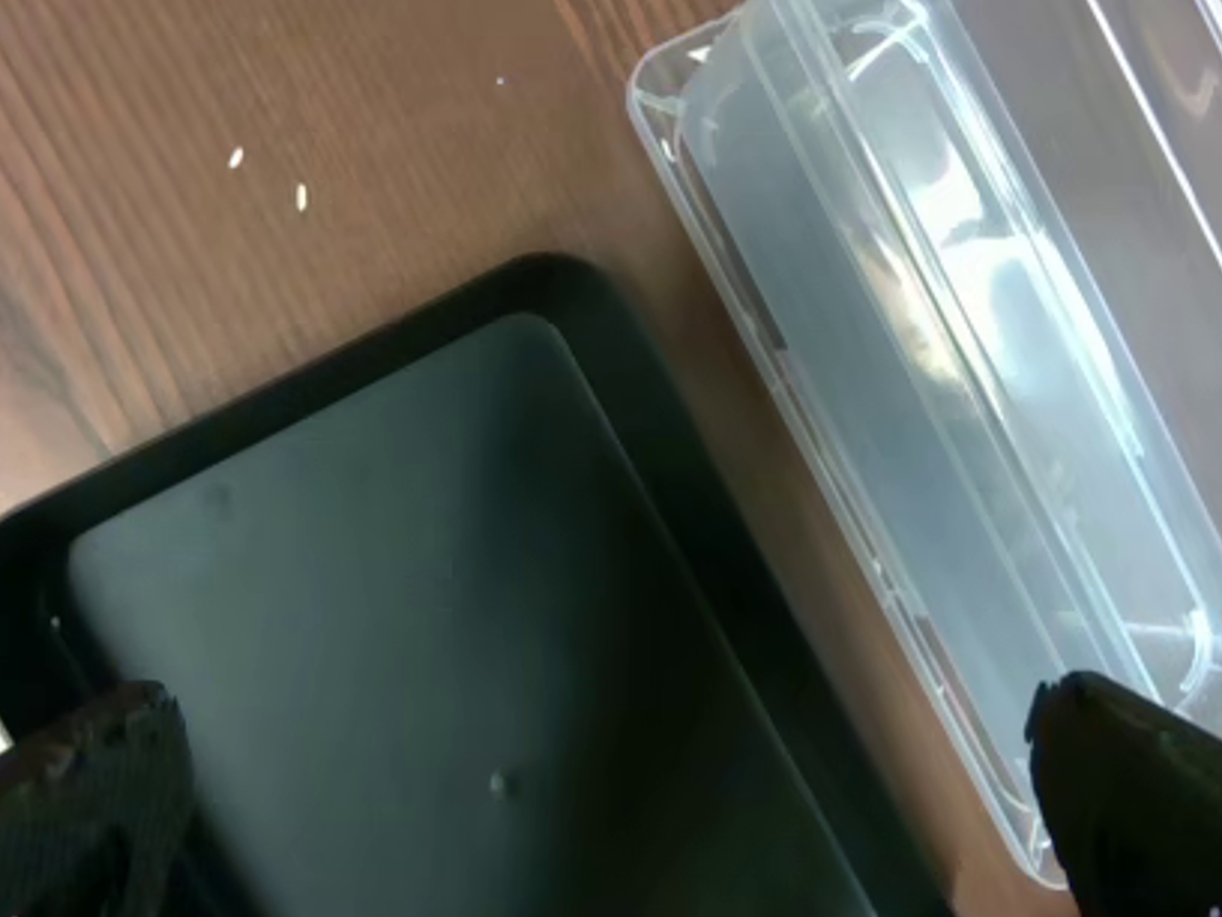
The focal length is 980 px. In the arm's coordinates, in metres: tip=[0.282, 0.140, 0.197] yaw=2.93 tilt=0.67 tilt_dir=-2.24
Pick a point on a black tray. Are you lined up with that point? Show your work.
Black tray: at (420, 564)
Where the gripper would land if lowered vertically: (370, 586)
Error right in the image ≈ 0.015 m
Error up in the image ≈ 0.005 m
Image right, in the arm's axes = (cos(yaw), sin(yaw)) = (cos(2.93), sin(2.93)) = (-0.978, 0.210)
Image up, in the arm's axes = (-sin(yaw), cos(yaw)) = (-0.210, -0.978)
Move = error right × image right + error up × image up = 0.015 × (-0.978, 0.210) + 0.005 × (-0.210, -0.978) = (-0.016, -0.002) m
Target = tip + move = (0.282, 0.140) + (-0.016, -0.002) = (0.266, 0.138) m
Length of the move = √((-0.016)² + (-0.002)²) = 0.016 m
Lined up (within 0.02 m)? 0.016 < 0.02, so yes
